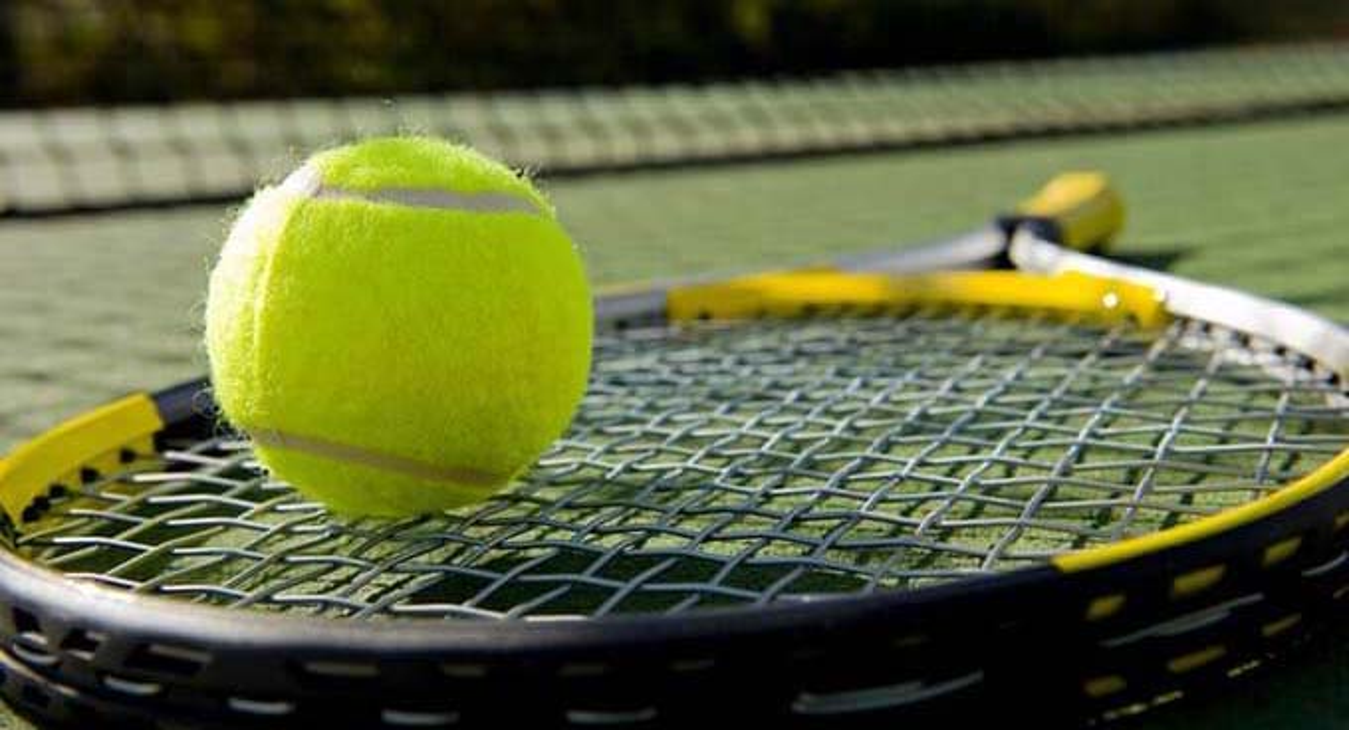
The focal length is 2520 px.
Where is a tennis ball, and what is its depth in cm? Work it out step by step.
Location: (397, 328)
Endpoints: (207, 348), (588, 304)
Size in pixels = √((588 - 207)² + (348 - 304)²) = 384 px
Actual size ≈ 6.6 cm
Distance = focal length · actual size / size in pixels = 2520 · 6.6 / 384 = 43.3 cm
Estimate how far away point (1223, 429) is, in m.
0.517
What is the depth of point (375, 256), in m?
0.432
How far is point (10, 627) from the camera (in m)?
0.379
